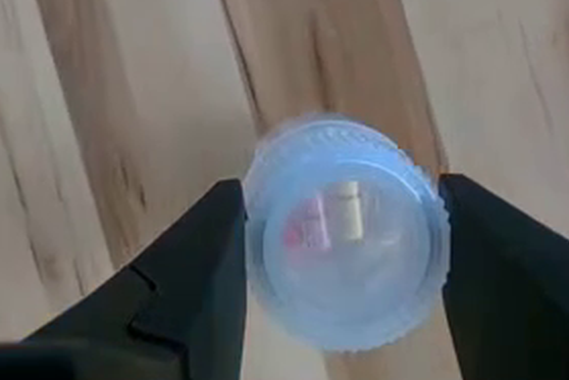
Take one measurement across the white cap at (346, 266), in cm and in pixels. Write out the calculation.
Actual span ≈ 3.3 cm
Edges: (346, 119), (346, 350)
Span in pixels = 350 − 119 = 231 px
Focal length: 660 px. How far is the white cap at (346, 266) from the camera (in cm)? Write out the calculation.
Depth = focal length × actual span ÷ span in pixels = 660 × 3.3 ÷ 231 = 9.4 cm
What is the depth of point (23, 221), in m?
0.165
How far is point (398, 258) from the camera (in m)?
0.093
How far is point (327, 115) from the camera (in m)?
0.167
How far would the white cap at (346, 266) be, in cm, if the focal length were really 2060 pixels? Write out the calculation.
Depth = focal length × actual span ÷ span in pixels = 2060 × 3.3 ÷ 231 = 29.4 cm
